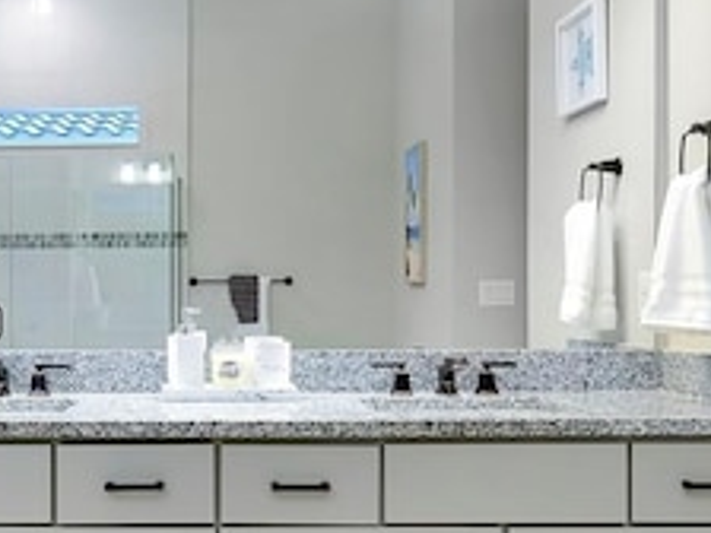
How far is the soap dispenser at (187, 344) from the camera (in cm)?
279.7
